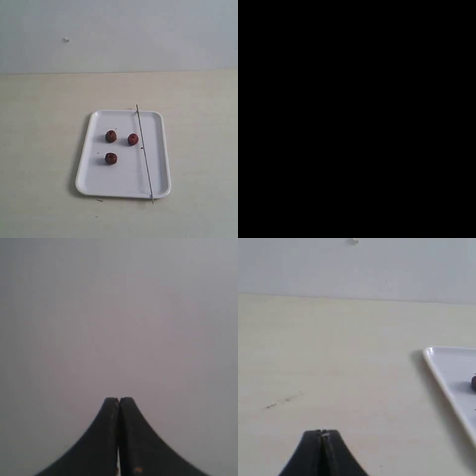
For alignment with the tray at (x=454, y=369), what lateral step should the arm take?
214 millimeters to the right.
Forward distance along the gripper's axis, fingertips to the tray at (x=454, y=369)?
351 millimeters.
